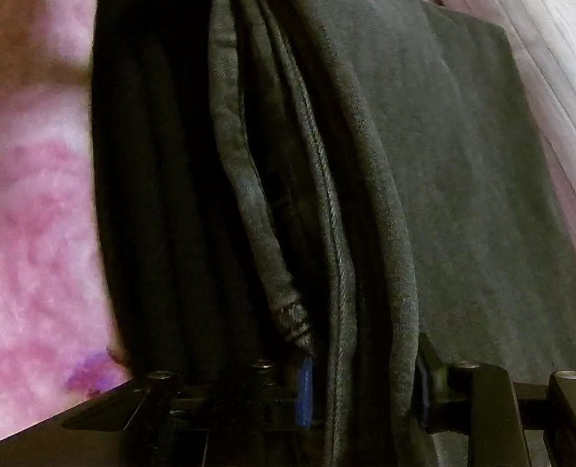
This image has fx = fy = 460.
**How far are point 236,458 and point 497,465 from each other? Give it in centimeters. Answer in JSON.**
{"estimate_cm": 3.8}

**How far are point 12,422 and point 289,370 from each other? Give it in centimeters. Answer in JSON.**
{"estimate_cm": 10.7}

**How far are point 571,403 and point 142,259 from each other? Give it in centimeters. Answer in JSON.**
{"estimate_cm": 14.3}

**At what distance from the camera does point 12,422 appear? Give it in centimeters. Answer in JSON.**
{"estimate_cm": 13.0}

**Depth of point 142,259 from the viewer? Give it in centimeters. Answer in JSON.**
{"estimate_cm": 16.3}

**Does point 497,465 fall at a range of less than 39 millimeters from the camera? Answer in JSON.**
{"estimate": false}

